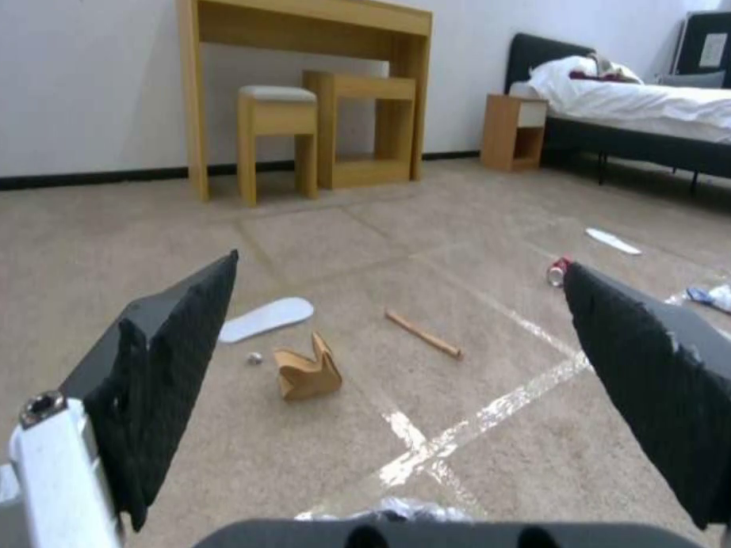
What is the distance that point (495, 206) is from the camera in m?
2.122

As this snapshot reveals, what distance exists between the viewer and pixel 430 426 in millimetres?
770

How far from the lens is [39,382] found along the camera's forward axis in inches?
31.44

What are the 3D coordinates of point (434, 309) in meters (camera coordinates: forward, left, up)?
(1.157, -0.208, -0.078)

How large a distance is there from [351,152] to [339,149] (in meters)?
0.094

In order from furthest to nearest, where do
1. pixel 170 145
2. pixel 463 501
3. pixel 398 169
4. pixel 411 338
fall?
pixel 398 169
pixel 170 145
pixel 411 338
pixel 463 501

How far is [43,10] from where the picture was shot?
1.668 metres

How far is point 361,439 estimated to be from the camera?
736mm

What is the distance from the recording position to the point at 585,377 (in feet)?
3.046

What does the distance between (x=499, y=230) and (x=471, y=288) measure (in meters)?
0.613

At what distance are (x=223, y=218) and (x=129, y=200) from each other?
0.478m

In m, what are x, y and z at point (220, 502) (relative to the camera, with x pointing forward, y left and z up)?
(0.612, 0.229, -0.270)

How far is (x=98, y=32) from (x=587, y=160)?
357.1cm

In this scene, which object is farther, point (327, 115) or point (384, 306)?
point (327, 115)

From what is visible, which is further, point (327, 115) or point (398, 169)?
point (398, 169)

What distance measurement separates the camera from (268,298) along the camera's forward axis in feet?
3.750

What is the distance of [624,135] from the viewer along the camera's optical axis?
2641 mm

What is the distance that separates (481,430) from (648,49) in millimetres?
5190

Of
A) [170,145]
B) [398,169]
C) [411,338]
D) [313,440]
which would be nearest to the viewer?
[313,440]

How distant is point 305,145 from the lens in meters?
1.953

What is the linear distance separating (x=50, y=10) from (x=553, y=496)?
2.291 m

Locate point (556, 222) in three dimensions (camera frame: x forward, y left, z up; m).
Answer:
(1.944, -0.969, 0.196)

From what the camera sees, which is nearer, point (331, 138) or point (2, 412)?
point (2, 412)
